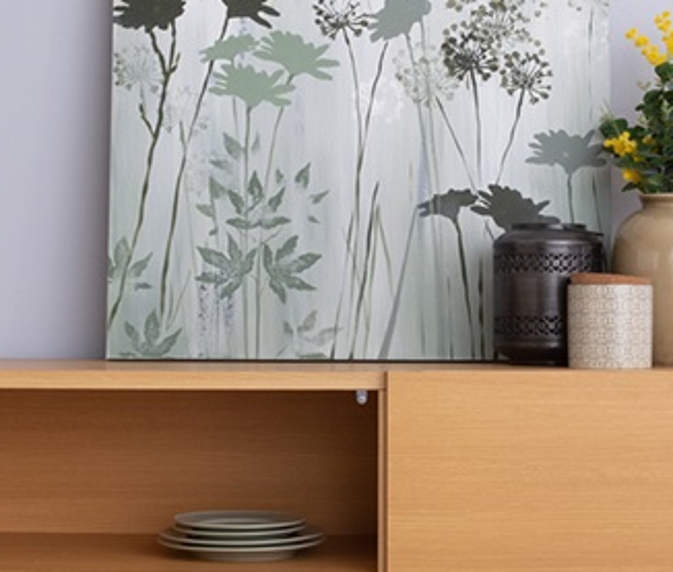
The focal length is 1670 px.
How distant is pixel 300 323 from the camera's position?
9.11ft

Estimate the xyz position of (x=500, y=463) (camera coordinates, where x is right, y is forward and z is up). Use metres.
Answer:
(0.23, 2.37, -0.25)

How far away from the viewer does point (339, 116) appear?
110 inches

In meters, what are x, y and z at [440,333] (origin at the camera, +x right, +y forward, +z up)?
(0.17, 2.78, -0.08)

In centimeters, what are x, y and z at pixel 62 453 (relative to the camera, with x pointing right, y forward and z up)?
(-46, 282, -28)

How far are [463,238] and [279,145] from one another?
0.34 m

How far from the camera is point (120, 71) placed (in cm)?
280

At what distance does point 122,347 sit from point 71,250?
0.21m

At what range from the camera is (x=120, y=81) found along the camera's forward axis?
2800 mm

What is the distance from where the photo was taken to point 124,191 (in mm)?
2788

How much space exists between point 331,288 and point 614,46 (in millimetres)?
637

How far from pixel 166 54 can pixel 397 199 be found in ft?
1.50

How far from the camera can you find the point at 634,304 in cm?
244

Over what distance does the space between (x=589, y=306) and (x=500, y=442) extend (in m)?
0.25

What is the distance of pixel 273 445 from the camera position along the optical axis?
2.82 m

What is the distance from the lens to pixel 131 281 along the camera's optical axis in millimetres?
2781

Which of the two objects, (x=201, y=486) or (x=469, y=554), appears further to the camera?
(x=201, y=486)

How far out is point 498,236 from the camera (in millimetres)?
2747

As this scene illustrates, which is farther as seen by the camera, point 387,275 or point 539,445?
point 387,275

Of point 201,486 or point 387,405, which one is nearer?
point 387,405

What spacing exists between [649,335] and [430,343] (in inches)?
17.5
